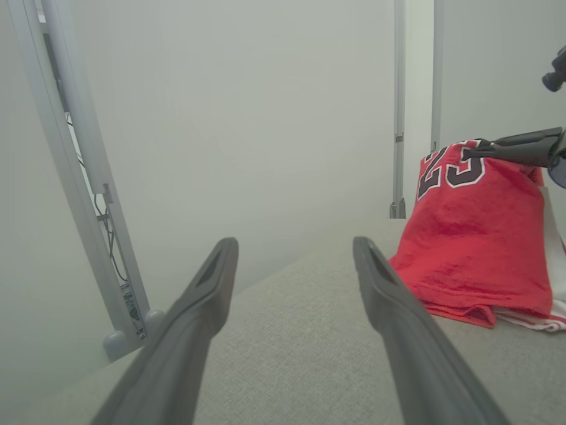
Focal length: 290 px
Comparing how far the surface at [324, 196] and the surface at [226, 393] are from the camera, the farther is the surface at [324, 196].
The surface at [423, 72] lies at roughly 39 in from the camera.
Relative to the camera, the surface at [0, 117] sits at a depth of 16 in.
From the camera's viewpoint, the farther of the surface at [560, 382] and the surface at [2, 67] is the surface at [2, 67].
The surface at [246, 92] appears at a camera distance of 26 in.
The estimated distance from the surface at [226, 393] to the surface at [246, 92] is 23 in.
